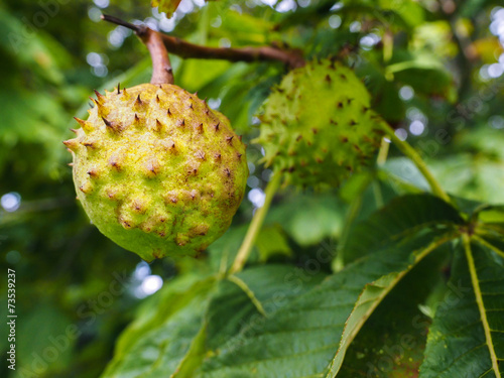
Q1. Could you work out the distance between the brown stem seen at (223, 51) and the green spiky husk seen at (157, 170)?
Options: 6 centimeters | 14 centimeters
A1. 6 centimeters

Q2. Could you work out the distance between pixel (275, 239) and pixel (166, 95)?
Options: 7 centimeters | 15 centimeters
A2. 15 centimeters

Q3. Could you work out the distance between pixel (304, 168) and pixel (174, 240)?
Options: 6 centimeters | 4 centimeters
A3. 6 centimeters

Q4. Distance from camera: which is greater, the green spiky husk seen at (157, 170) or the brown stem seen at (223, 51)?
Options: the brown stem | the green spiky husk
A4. the brown stem

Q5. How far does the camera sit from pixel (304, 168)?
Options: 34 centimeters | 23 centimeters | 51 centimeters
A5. 23 centimeters

